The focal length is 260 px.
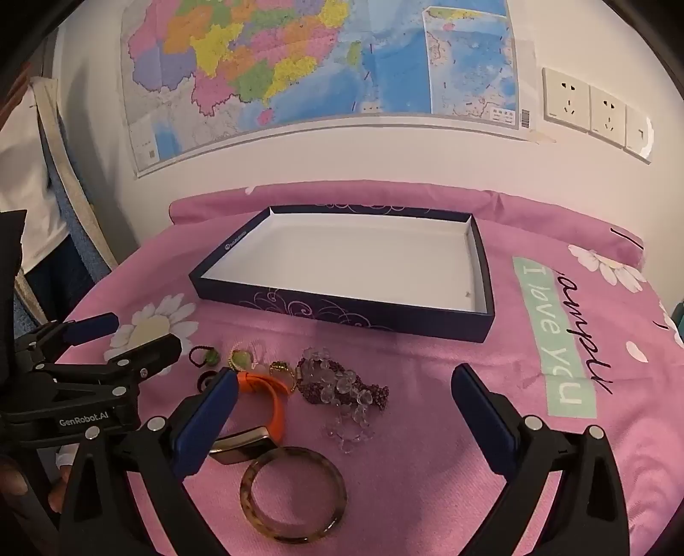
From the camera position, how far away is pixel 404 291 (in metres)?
0.24

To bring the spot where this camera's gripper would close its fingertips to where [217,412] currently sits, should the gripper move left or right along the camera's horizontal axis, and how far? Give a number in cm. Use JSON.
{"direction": "left", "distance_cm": 4.8}

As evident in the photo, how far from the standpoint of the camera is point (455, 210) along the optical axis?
1.173 ft

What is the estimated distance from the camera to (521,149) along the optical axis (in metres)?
0.28

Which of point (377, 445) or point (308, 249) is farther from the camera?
point (308, 249)

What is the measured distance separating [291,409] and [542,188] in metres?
0.45

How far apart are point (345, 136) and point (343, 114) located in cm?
3.8

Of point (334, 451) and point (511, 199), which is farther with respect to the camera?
point (511, 199)

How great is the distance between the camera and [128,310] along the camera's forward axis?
26.9 centimetres

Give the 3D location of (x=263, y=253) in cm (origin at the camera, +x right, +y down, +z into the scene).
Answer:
(-10.3, -5.5, 32.6)

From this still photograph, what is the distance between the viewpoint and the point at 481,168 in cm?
32.5

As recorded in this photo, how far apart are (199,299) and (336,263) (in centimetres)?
16.5

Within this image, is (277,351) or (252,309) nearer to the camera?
(277,351)

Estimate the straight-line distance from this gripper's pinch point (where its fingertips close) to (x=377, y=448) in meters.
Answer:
0.06

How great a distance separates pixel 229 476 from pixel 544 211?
494 millimetres

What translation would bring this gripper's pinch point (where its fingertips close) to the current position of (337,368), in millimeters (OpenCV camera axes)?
(-5, 14, 49)

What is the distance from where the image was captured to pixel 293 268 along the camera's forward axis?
29.1 centimetres

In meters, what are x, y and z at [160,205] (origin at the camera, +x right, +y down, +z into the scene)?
(-0.527, -0.260, 0.587)

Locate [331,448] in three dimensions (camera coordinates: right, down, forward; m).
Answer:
(-0.007, 0.093, 0.141)

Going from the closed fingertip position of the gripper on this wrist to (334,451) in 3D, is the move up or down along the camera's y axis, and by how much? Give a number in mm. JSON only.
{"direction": "down", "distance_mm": 57}

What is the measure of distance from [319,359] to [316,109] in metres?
0.38

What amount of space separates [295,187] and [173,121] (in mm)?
370

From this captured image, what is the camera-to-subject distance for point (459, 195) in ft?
1.15

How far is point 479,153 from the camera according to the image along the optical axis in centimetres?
31.1

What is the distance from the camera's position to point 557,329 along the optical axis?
180mm

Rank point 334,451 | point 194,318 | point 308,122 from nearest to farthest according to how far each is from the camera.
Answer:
point 334,451 < point 194,318 < point 308,122

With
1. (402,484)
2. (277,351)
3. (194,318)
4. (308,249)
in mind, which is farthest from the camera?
(308,249)
